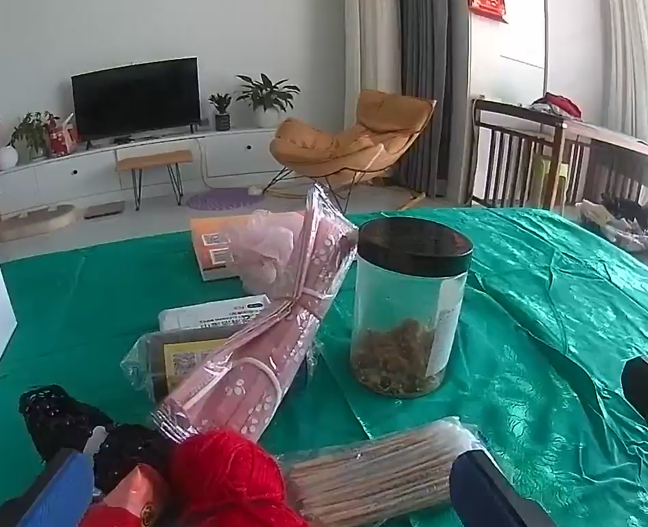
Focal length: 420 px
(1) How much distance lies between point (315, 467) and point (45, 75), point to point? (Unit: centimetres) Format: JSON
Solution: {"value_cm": 319.0}
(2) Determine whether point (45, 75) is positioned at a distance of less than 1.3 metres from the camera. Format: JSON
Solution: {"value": false}
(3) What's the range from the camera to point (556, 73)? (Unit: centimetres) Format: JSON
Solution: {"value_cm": 268.4}
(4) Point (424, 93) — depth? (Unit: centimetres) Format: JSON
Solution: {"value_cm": 271.3}
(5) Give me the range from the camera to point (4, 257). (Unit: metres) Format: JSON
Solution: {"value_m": 1.925}
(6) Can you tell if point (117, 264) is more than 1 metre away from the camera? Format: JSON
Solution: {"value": false}
